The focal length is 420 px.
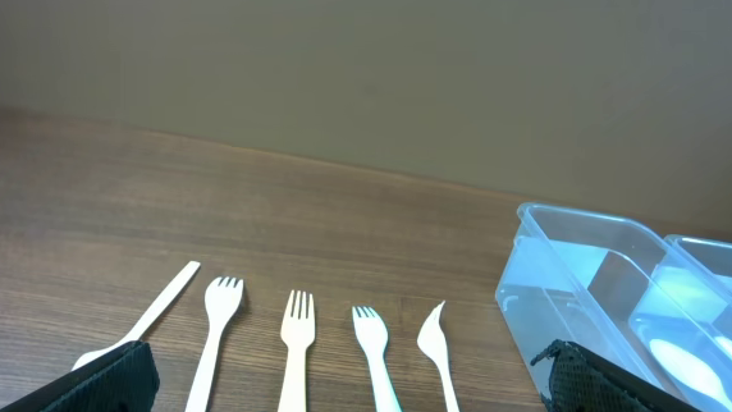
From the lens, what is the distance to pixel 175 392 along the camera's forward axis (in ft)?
0.841

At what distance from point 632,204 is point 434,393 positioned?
0.547 m

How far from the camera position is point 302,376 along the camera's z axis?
28.4cm

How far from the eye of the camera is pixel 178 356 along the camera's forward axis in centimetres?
28.0

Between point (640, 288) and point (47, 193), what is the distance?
1.910ft

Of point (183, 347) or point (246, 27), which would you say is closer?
point (183, 347)

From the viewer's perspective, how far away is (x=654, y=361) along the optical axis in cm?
37.2

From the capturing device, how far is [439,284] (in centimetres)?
41.6

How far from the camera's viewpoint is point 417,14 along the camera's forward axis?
0.525 metres

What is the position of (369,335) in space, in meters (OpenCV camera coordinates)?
(0.002, 0.103, 0.327)

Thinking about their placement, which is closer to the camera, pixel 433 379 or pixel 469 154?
pixel 433 379

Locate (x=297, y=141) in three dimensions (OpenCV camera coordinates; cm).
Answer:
(-10.0, -9.4, 60.8)

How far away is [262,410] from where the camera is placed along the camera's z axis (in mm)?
259

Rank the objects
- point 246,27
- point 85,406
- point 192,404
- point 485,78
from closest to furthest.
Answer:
point 85,406 < point 192,404 < point 246,27 < point 485,78

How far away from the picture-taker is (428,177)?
642mm

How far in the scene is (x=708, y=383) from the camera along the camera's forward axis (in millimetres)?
333

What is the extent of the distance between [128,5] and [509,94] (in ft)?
1.666

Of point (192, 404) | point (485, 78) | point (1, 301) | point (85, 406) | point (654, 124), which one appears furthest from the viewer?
point (654, 124)

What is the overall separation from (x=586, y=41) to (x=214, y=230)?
1.683ft

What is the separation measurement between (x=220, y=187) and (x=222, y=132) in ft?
0.467

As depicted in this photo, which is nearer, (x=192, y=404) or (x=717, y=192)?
(x=192, y=404)

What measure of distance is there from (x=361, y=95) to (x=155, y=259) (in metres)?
0.344

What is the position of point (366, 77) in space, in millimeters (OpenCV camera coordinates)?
(1, -173, 564)
